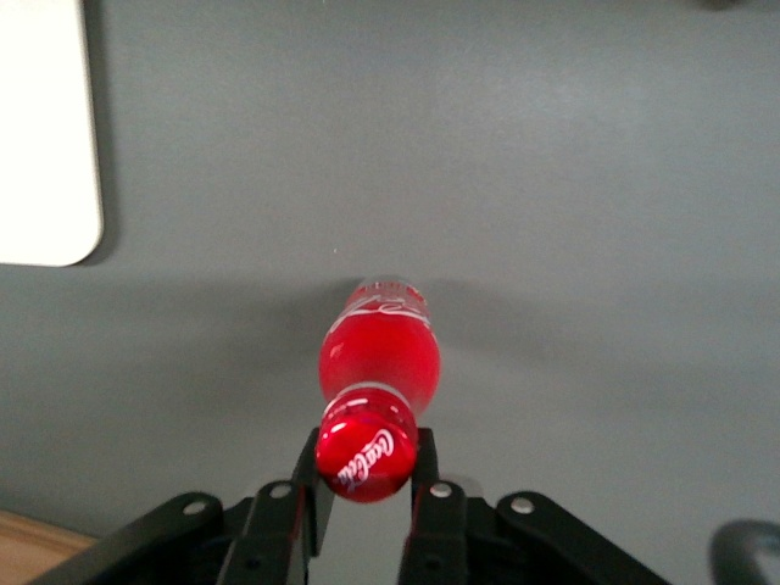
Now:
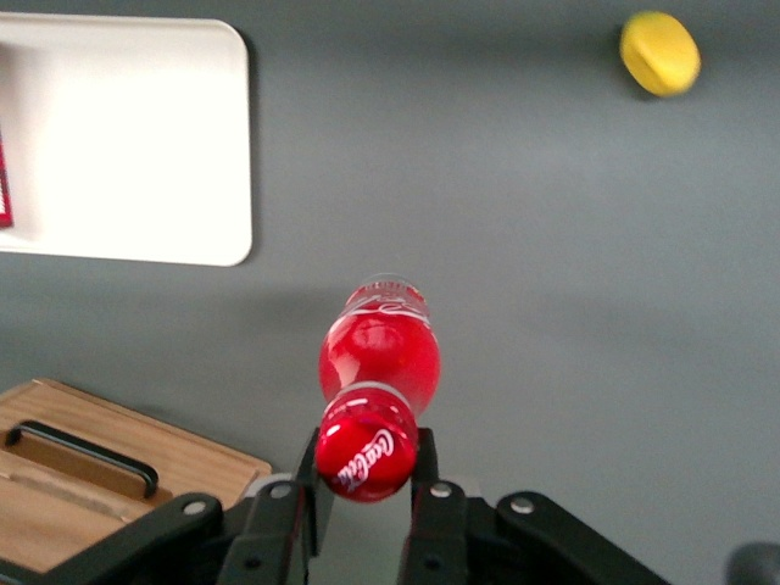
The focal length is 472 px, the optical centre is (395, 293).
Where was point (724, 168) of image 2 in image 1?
out of view
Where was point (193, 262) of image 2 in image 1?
[3, 261]
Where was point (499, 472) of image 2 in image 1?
hidden
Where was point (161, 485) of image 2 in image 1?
out of view
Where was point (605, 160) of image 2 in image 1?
[650, 102]
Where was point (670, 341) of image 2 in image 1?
[733, 373]
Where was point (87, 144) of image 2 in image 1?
out of view
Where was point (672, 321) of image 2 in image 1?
[736, 344]
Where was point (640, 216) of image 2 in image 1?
[699, 189]
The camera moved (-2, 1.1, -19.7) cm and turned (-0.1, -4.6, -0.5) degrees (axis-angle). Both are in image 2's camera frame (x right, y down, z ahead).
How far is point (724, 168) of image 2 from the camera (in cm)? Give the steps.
Match in image 1: out of view, so can't triangulate
Depth by eye ≈ 50.9 cm
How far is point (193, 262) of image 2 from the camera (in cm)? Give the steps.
Match in image 1: (3, 261)
Lens distortion: small
Corrected for the turn = (3, 261) rotated by (0.1, 4.6, 0.5) degrees = (63, 259)
Disparity in x = 63 - 193 = -130 px
Pixels from centre = 63 - 395 = -332 px
Depth = (focal length × move right - pixels from centre × move ahead) / disparity = (472 × (-2) - (-332) × (-19.7)) / (-130) = (-944 - 6540.4) / (-130) = -7484.4 / (-130) = 57.6 cm
